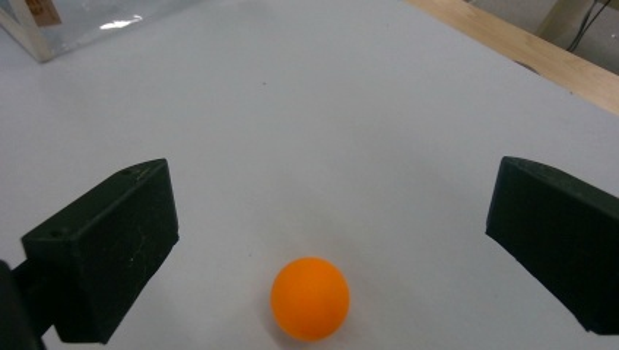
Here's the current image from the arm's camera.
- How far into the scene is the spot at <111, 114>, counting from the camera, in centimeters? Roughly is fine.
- about 25 cm
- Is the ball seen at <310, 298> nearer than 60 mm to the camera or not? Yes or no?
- no
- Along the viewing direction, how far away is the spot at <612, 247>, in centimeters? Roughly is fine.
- about 6 cm
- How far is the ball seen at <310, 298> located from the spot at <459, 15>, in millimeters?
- about 384 mm
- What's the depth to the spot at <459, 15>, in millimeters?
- about 378 mm
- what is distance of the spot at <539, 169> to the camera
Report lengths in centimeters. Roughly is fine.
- about 8 cm
